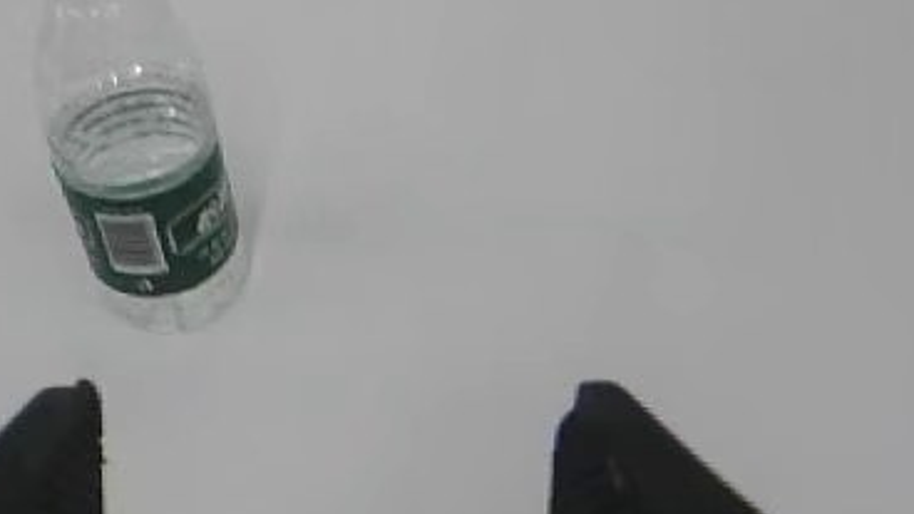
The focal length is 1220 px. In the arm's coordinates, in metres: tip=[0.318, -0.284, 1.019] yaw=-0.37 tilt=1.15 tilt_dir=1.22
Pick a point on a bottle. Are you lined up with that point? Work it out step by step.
Bottle: pixel (122, 98)
Where the gripper would land if it went straight down: below the image
Gap right in the image ≈ -0.065 m
Gap up in the image ≈ 0.214 m
Image right, in the arm's axes = (cos(yaw), sin(yaw)) = (cos(-0.37), sin(-0.37)) = (0.932, -0.362)
Image up, in the arm's axes = (-sin(yaw), cos(yaw)) = (0.362, 0.932)
Move = gap right * image right + gap up * image up = -0.065 * (0.932, -0.362) + 0.214 * (0.362, 0.932) = (0.017, 0.223) m
Target = tip + move = (0.318, -0.284) + (0.017, 0.223) = (0.335, -0.061) m
Distance to move = sqrt(0.017^2 + 0.223^2) = 0.224 m
Lined up (within 0.02 m)? 0.224 >= 0.02, so no
